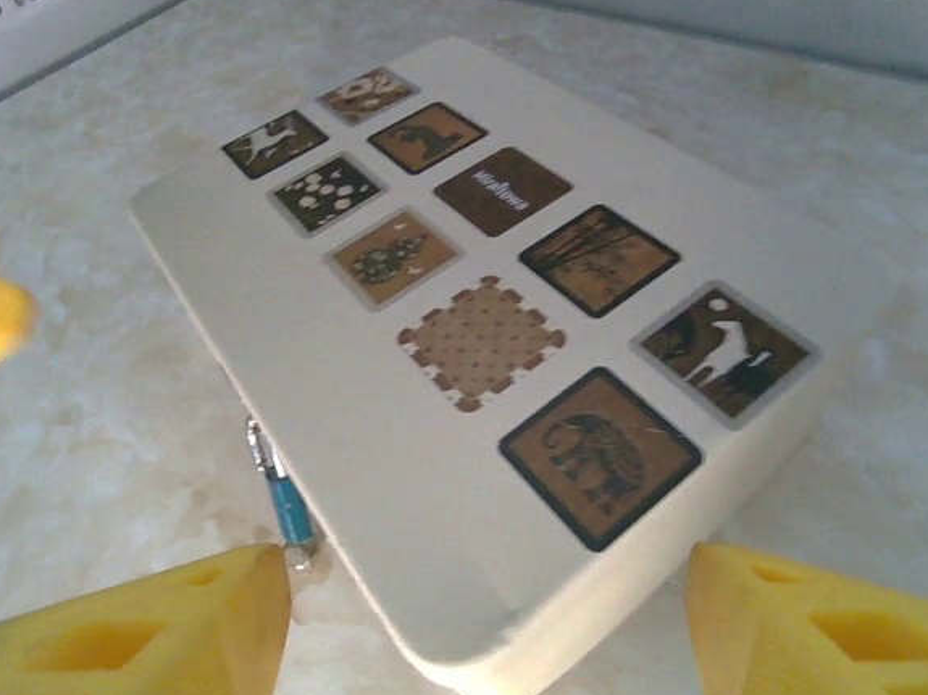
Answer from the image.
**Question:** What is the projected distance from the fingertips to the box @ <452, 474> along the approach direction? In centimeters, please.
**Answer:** 6 cm.

